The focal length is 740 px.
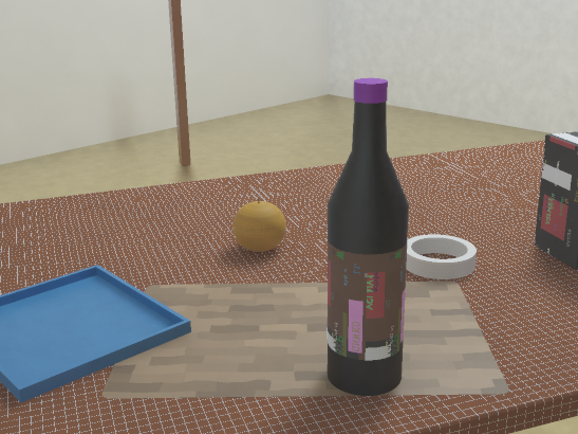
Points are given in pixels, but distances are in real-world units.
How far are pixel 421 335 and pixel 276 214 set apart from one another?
0.30 meters

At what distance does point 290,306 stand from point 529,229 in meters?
0.44

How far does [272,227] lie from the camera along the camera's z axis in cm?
102.9

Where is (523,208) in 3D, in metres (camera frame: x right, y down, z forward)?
(0.387, -0.015, 1.220)

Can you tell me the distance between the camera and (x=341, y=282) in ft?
2.28

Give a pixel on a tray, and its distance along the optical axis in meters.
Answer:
[63, 329], 0.853 meters

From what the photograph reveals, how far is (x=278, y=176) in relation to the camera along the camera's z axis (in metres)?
1.41

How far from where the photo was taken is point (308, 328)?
85.2cm

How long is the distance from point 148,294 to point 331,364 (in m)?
0.30

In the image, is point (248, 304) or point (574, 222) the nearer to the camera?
point (248, 304)

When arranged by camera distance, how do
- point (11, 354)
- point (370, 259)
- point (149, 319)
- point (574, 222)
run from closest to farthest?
point (370, 259) < point (11, 354) < point (149, 319) < point (574, 222)

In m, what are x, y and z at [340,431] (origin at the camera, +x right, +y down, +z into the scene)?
(0.047, 0.194, 0.674)

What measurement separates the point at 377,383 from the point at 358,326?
0.07 meters

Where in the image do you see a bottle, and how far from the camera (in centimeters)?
[367,256], 67.4 centimeters

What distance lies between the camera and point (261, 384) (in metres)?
0.75

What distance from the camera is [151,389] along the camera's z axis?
743 millimetres

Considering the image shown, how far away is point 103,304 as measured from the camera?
91.1 cm

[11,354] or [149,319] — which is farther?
[149,319]

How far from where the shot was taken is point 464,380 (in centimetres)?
74.8
